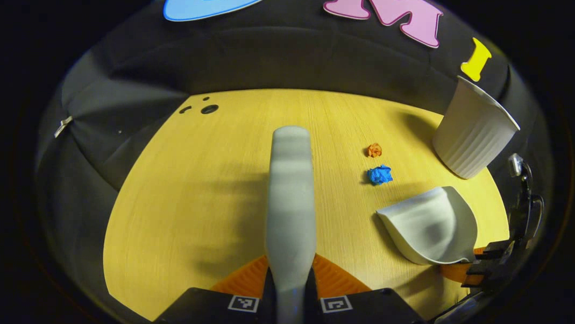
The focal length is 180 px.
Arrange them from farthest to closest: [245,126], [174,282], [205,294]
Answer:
1. [245,126]
2. [174,282]
3. [205,294]

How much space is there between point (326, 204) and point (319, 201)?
0.042 feet

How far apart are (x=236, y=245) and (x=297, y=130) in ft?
0.655

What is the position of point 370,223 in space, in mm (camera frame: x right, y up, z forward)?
(134, -109, 237)

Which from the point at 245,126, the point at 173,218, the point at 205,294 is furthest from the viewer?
the point at 245,126

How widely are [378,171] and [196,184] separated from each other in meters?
0.332

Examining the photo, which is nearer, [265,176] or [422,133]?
[265,176]

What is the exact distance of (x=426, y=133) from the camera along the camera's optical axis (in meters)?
0.404

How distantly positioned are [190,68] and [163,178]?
40.4 centimetres

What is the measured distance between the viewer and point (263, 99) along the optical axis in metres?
0.484

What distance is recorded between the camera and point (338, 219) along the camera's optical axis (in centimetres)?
24.4

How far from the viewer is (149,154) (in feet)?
1.153

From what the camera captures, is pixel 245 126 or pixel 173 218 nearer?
pixel 173 218

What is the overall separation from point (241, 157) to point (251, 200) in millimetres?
105

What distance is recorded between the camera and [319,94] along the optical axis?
1.672 feet

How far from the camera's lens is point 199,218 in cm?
24.4

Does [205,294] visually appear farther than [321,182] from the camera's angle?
No

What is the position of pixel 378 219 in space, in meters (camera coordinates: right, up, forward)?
(0.151, -0.105, 0.240)

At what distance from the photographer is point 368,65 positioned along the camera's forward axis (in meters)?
0.398

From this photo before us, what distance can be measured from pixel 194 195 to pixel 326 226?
9.25 inches

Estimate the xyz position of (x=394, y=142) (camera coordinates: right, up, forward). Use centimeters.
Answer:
(26.2, 5.9, 36.6)

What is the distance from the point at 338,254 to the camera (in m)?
0.207

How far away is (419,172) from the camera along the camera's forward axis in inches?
11.97
